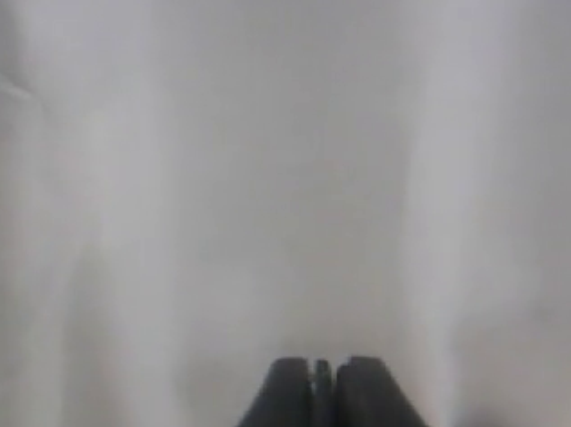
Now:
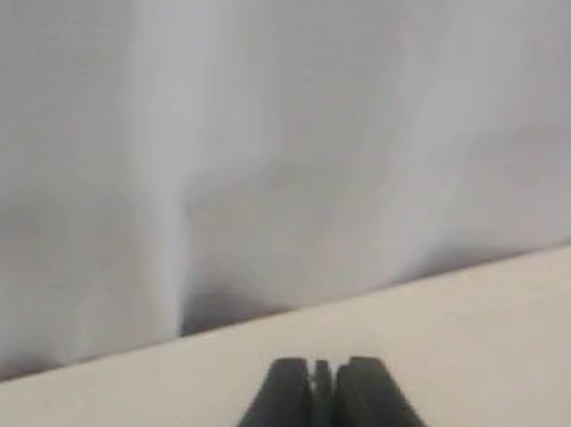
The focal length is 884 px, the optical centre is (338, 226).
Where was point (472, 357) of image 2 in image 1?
out of view
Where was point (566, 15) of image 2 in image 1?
out of view
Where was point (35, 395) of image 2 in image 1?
out of view
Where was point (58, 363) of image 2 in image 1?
out of view
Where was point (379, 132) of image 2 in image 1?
out of view
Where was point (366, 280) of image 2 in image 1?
out of view
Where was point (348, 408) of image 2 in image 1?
on the gripper
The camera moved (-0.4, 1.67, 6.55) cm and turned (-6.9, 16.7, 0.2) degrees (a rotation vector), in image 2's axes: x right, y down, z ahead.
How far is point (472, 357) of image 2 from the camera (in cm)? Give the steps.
Match in image 1: out of view, so can't triangulate
Estimated depth: about 58.5 cm
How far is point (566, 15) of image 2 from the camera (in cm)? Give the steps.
Match in image 1: out of view, so can't triangulate
Estimated depth: about 54.2 cm
